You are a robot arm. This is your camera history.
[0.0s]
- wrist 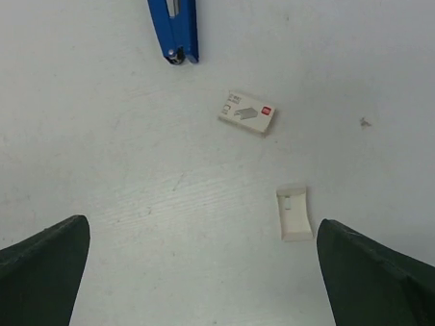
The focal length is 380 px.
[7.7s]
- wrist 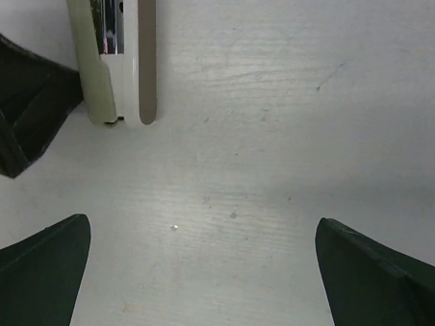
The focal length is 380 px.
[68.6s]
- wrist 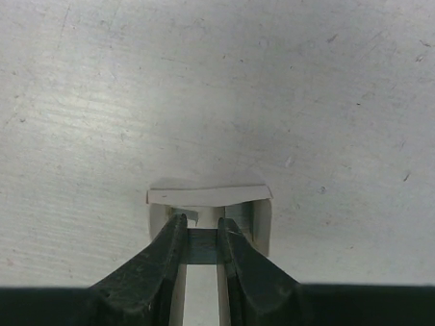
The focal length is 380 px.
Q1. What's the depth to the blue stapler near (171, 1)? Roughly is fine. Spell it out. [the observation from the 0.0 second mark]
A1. Forty-one centimetres.

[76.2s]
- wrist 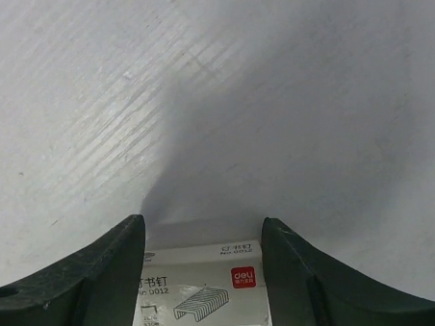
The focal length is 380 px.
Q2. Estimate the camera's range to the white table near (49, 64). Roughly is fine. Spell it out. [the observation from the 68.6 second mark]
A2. Fourteen centimetres.

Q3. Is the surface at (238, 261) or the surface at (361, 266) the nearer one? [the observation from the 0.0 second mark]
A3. The surface at (361, 266).

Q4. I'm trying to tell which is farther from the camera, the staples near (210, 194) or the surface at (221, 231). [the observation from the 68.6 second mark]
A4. The staples near (210, 194).

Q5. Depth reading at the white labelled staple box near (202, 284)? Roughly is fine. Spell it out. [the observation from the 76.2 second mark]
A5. Fourteen centimetres.

